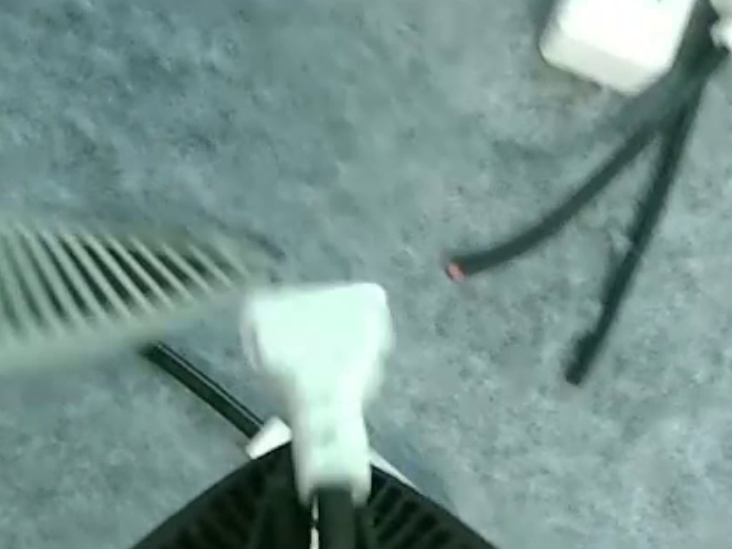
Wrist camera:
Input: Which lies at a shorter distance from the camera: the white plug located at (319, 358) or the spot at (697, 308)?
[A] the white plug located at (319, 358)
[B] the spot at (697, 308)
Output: [A]
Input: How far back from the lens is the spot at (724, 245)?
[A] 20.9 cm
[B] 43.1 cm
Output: [A]
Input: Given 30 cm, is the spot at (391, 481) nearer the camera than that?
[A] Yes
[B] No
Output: [A]
